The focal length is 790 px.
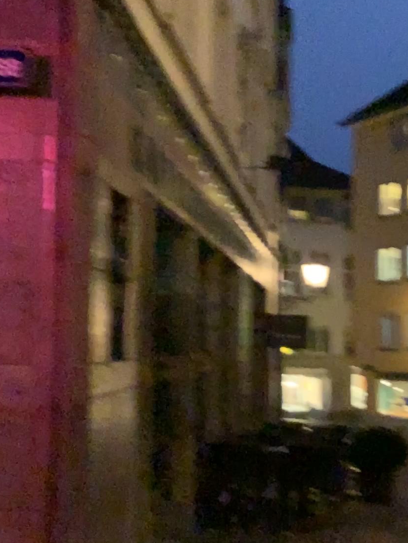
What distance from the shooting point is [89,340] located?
13.4ft

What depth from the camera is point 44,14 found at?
4183 mm

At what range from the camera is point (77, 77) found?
422cm

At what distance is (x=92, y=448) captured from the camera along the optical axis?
4056 mm

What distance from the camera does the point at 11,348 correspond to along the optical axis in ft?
13.3

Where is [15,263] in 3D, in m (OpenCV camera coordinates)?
(-0.96, -0.04, 4.09)

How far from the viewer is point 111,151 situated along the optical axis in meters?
4.28

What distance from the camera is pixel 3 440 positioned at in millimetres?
4004

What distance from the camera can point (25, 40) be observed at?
13.6 ft

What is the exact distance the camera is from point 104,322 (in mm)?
4131
